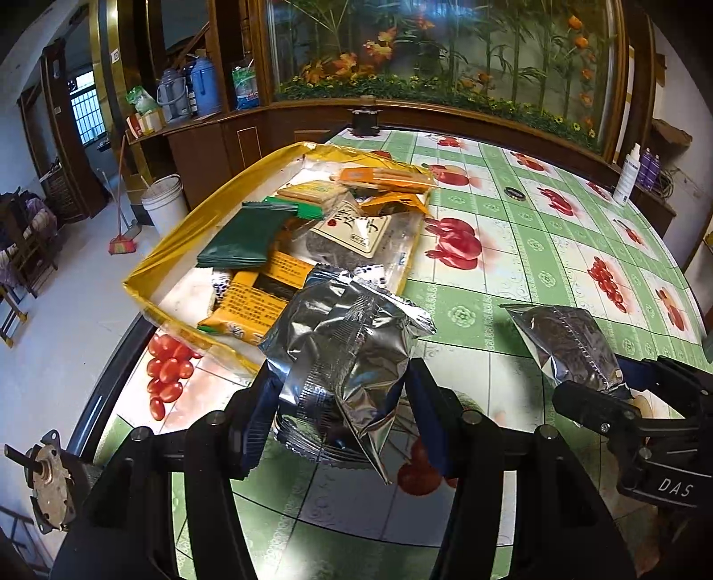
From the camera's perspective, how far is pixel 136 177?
1.49 metres

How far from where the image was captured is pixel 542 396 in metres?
0.15

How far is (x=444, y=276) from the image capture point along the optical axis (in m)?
0.23

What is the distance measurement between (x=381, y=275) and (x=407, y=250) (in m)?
0.03

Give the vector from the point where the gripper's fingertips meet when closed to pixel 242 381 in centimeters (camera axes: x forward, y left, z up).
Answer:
(3.7, 6.7, -2.4)

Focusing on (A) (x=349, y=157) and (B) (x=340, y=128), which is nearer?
(A) (x=349, y=157)

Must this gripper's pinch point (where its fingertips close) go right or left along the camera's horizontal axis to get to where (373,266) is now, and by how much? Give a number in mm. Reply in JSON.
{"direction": "right", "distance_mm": 21}

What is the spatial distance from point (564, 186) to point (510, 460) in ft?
1.93

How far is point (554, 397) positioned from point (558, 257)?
21.9 centimetres

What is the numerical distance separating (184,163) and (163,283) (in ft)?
4.96

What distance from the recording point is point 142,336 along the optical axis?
181 millimetres

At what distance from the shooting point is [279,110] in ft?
3.68

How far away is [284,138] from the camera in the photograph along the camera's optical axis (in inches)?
48.64

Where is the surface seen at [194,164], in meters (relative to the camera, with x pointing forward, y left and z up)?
(1.269, 0.840, 0.723)

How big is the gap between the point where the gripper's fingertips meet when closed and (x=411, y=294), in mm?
107

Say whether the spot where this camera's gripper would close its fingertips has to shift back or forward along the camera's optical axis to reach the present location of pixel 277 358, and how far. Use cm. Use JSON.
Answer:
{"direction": "back", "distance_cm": 3.0}

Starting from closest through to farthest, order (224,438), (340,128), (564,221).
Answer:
(224,438) < (564,221) < (340,128)

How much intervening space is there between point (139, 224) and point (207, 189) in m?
1.02

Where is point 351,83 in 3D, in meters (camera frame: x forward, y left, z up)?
(1.004, -0.038, 0.967)

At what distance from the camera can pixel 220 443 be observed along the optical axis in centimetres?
6.6

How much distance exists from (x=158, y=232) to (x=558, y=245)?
206.2 cm

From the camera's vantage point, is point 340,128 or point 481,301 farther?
point 340,128

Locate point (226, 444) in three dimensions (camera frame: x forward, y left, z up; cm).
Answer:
(6.7, 3.4, -4.5)

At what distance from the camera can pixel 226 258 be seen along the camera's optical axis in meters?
0.17

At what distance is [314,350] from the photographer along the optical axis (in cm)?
10.2

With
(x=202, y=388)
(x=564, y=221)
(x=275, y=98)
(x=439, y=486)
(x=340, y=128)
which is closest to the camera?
(x=439, y=486)

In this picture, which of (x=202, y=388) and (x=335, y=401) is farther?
(x=202, y=388)
